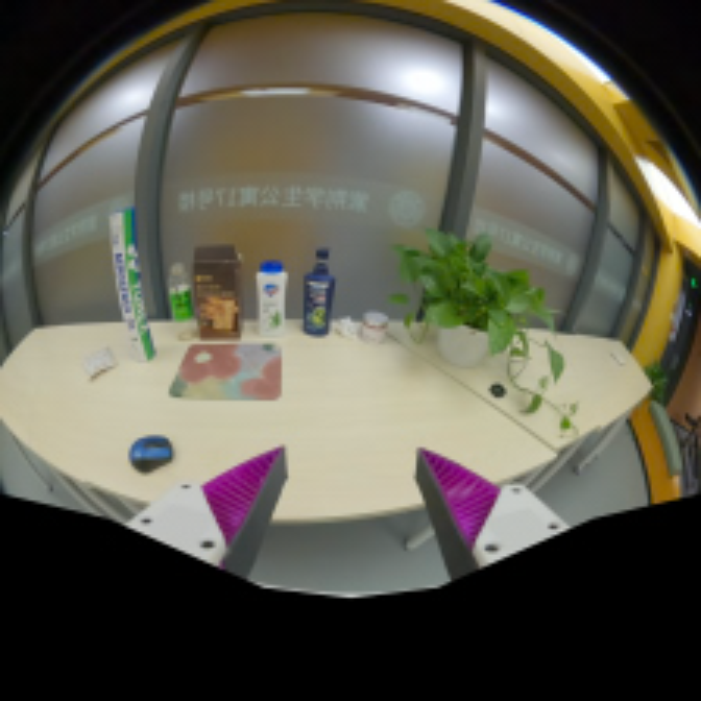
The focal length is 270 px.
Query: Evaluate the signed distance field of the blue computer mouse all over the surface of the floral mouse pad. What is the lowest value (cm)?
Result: 13.0 cm.
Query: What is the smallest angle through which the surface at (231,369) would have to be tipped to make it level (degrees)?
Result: 1 deg.
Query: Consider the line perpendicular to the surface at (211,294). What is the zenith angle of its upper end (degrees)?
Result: 90 deg.
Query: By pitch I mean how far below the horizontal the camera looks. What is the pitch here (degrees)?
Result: 33 deg.
